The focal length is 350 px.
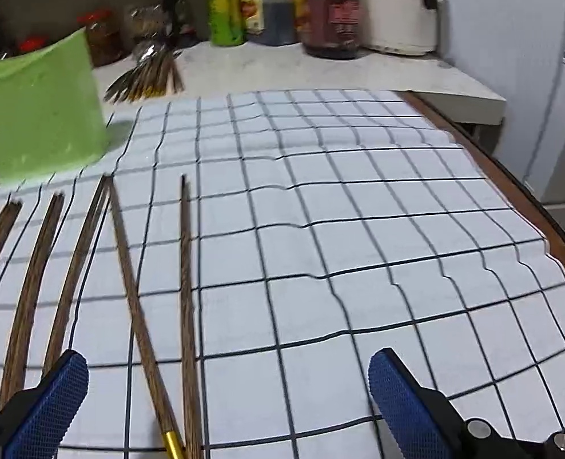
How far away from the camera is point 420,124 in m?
0.394

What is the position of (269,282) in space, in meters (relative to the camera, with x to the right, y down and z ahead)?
(-0.008, 0.031, 0.209)

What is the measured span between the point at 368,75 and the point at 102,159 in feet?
1.427

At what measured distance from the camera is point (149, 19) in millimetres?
633

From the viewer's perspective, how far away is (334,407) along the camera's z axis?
15.1 cm

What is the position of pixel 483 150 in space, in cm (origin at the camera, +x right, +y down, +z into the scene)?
(23.7, -9.5, 35.7)

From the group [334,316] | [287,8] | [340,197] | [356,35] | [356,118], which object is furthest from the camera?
[287,8]

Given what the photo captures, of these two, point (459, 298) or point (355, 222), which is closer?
point (459, 298)

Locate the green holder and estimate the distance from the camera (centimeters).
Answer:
(35, 118), 27.2 centimeters

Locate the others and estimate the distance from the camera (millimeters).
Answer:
(31,285), 197 millimeters

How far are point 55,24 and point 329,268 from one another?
2.838 feet

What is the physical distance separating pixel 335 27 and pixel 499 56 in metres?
0.328

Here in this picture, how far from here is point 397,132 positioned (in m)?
0.360

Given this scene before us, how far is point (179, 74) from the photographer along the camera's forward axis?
544 mm

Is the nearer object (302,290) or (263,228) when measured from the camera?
(302,290)

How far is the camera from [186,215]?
0.836ft

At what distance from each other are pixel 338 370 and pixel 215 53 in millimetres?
667

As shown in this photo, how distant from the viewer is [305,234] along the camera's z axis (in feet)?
0.795

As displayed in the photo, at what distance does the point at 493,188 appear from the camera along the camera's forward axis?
0.301 metres
